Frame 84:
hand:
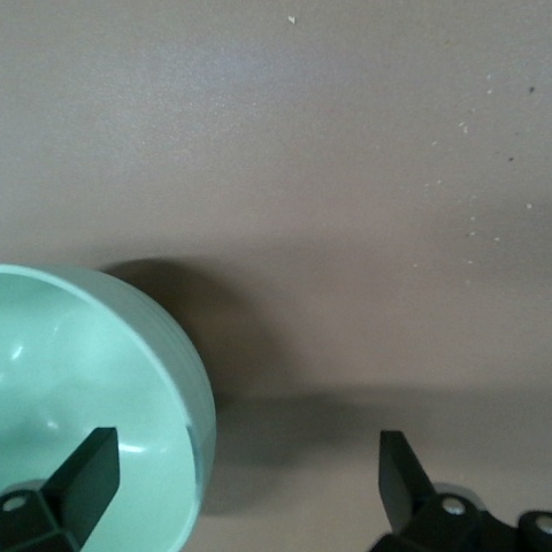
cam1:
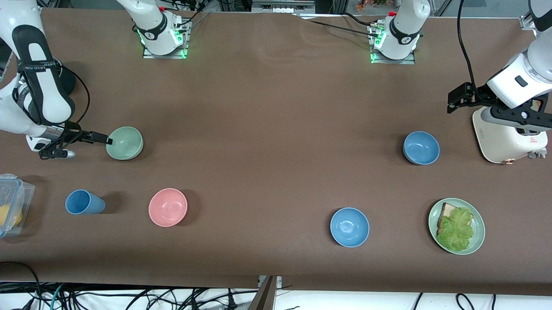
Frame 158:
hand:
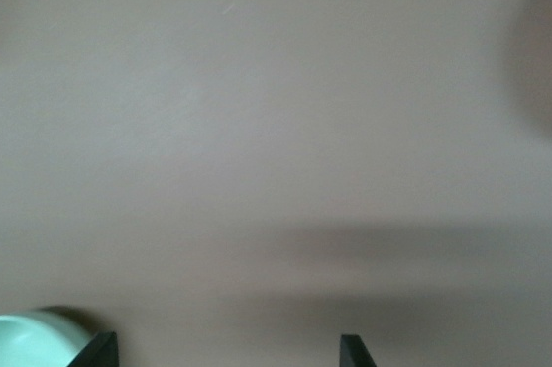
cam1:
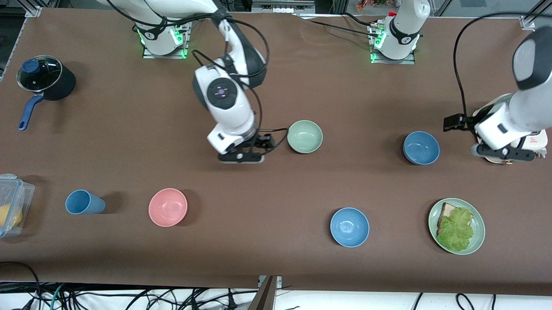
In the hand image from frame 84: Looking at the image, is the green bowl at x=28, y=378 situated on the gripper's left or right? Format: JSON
{"answer": "left"}

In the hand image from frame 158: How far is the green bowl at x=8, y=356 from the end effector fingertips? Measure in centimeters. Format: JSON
{"answer_cm": 28.1}

